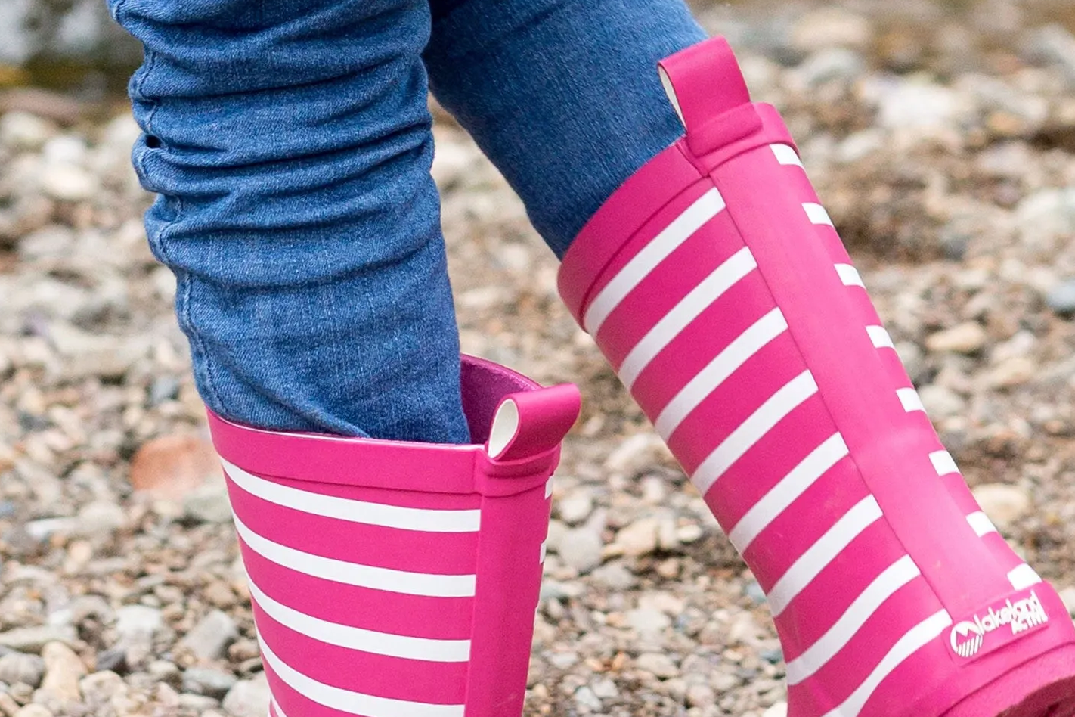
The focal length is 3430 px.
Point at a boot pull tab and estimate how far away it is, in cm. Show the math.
Pixel: (708, 94)
Endpoints: (689, 46), (728, 143)
Size in the image = sqrt((728 - 689)**2 + (143 - 46)**2) = 105 px
Physical size ~ 2.8 cm
Distance = focal length * physical size / size in the image = 3430 * 2.8 / 105 = 91.5 cm
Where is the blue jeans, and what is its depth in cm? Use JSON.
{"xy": [347, 58], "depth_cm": 85.6}
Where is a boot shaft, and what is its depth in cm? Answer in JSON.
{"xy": [397, 658], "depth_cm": 88.0}
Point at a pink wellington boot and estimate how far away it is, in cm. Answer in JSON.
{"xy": [822, 503], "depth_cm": 90.8}
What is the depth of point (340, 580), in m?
0.882
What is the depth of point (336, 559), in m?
0.882
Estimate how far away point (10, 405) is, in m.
1.353
